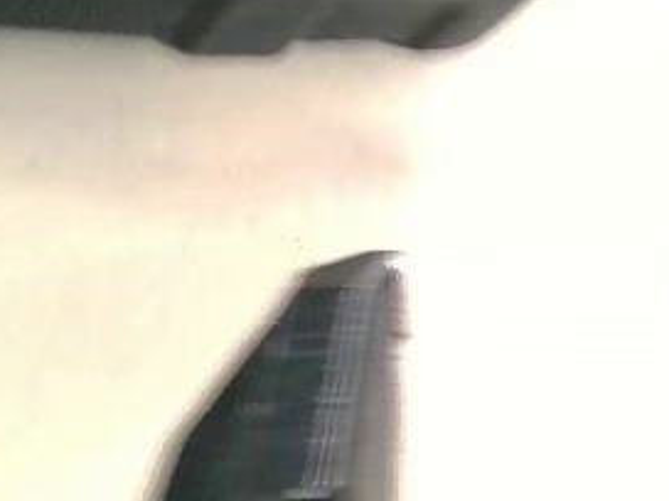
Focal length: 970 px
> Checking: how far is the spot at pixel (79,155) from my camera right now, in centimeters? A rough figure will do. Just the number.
14
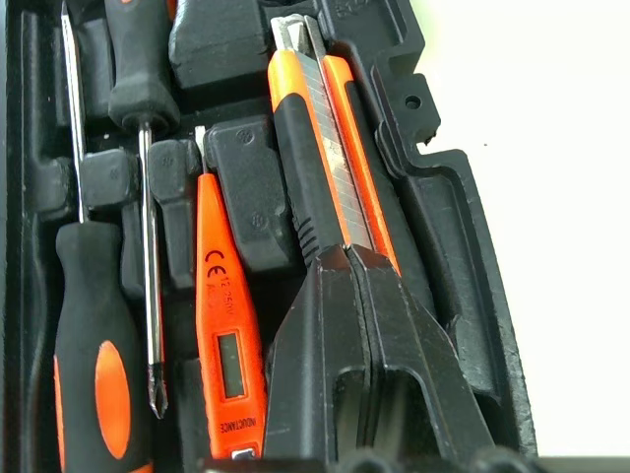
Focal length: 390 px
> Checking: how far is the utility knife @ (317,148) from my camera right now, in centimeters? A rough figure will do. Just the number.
12
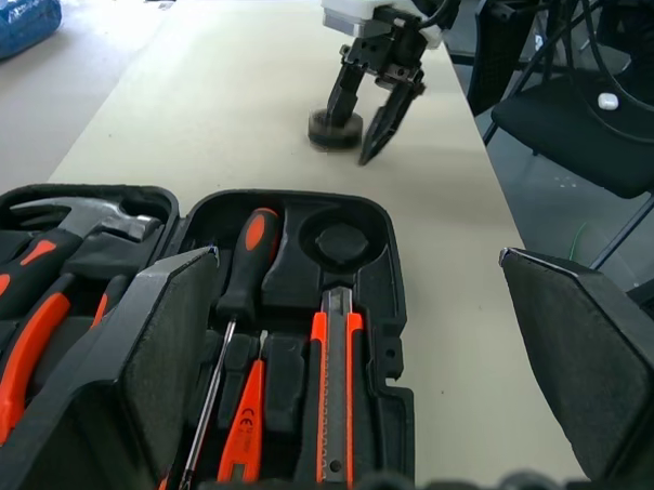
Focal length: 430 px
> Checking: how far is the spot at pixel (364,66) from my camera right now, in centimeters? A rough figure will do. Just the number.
34
